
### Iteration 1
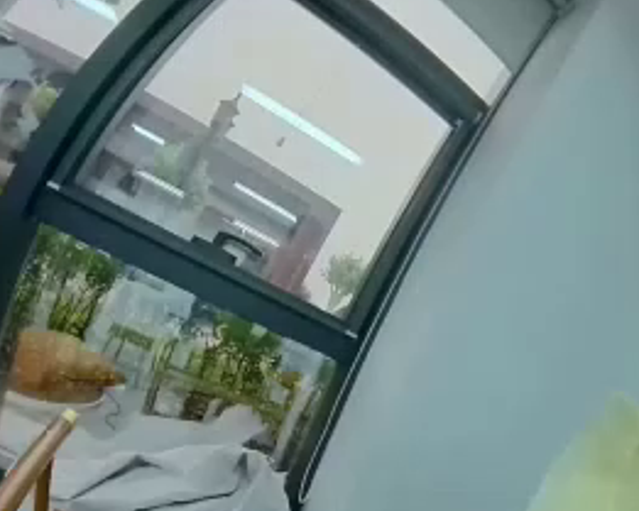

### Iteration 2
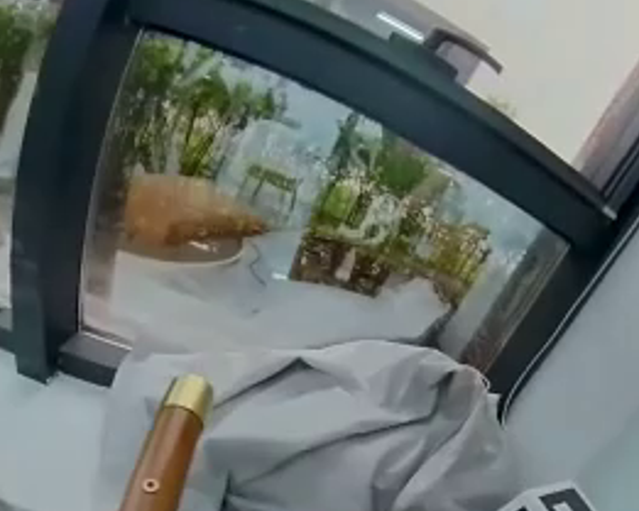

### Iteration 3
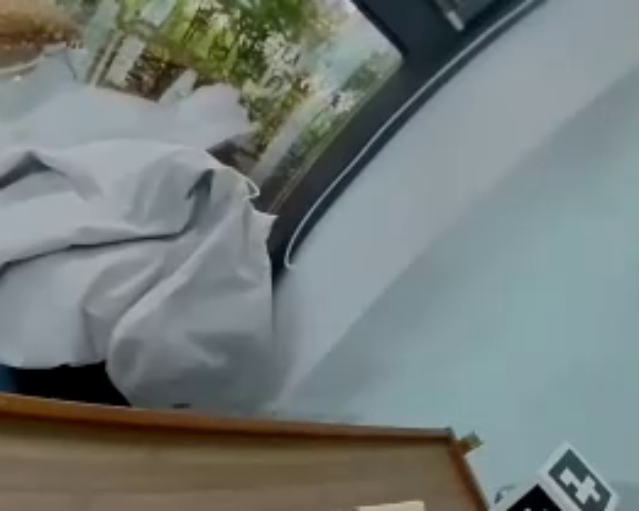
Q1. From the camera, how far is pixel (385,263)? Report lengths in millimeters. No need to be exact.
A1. 517

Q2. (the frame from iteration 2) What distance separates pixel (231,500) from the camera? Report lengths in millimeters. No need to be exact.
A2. 501

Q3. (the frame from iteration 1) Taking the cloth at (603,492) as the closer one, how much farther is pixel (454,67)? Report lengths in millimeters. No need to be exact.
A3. 1038

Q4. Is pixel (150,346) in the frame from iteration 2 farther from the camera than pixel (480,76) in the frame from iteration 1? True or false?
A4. false

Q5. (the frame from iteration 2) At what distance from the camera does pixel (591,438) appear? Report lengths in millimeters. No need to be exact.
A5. 420

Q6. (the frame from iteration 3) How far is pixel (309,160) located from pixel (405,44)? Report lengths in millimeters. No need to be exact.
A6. 267

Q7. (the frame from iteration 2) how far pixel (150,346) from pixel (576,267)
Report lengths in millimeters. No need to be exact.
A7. 855

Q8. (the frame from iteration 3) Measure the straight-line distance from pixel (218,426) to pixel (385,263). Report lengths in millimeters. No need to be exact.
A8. 311

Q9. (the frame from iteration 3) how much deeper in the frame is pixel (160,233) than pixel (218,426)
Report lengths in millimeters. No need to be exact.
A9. 238

